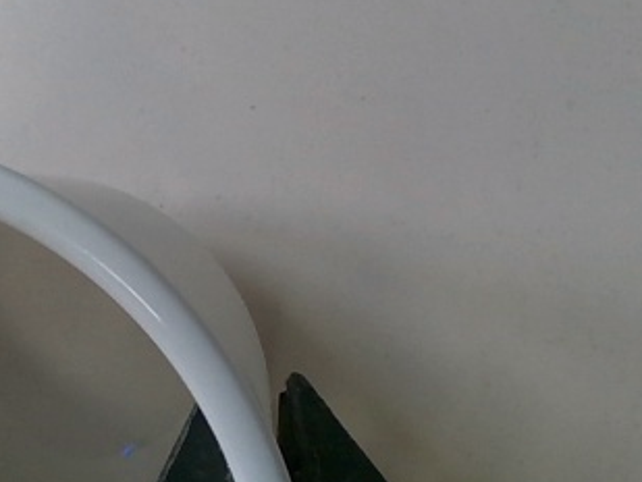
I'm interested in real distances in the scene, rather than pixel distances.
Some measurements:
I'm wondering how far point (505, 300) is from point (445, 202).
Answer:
0.9 in
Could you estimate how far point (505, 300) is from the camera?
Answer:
6.9 in
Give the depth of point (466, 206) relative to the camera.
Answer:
7.0 in
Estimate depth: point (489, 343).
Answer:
6.9 in
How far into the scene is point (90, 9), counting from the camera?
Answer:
6.8 in
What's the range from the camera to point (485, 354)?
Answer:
6.9 in
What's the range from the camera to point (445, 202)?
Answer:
6.9 in
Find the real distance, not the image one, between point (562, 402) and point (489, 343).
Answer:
0.7 in
